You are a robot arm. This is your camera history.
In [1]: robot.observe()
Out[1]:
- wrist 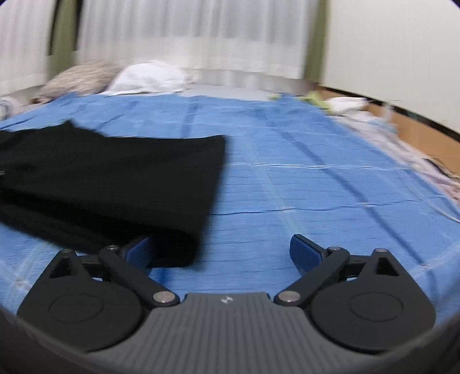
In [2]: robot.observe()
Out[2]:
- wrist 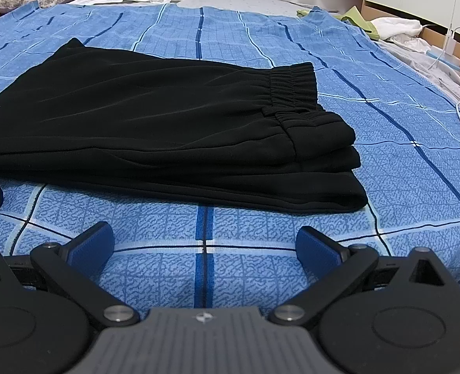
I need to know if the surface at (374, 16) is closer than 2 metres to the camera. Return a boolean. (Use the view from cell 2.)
true
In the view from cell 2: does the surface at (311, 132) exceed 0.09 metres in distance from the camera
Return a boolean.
true
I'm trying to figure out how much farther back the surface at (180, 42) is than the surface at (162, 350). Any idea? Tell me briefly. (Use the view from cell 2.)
Approximately 0.40 metres.
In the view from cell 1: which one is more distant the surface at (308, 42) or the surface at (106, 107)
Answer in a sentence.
The surface at (308, 42) is deeper.
